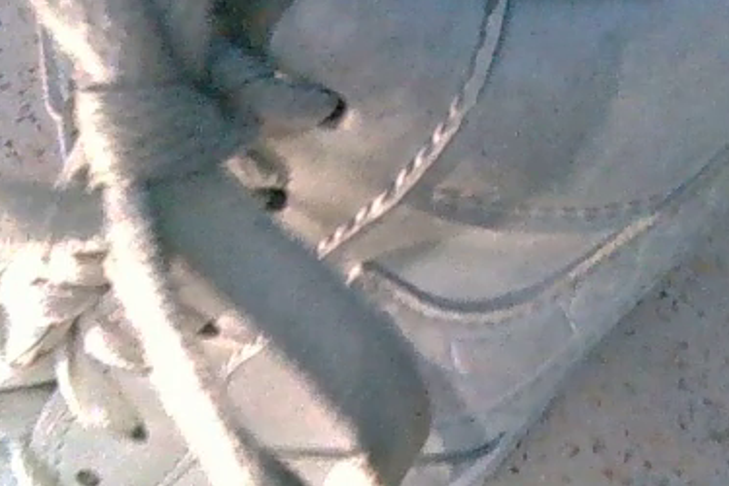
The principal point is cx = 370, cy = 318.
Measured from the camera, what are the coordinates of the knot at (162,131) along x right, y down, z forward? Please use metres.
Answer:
(-0.017, -0.016, 0.063)
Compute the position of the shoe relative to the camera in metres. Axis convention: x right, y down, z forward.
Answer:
(0.016, -0.017, 0.076)
